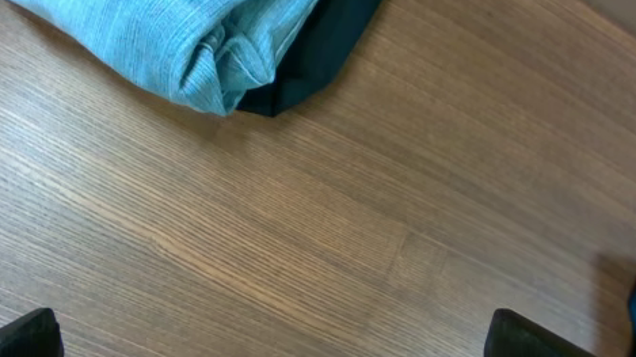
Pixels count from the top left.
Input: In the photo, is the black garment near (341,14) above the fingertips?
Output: Yes.
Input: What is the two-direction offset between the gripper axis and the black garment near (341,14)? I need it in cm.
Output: 4.6 cm to the right, 3.8 cm up.
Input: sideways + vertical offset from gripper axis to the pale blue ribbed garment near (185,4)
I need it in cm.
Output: 4.6 cm to the left, 5.2 cm up.
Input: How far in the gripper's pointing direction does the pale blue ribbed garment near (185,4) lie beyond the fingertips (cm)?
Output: 16.6 cm.
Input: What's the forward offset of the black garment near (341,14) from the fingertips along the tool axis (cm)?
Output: 25.9 cm.
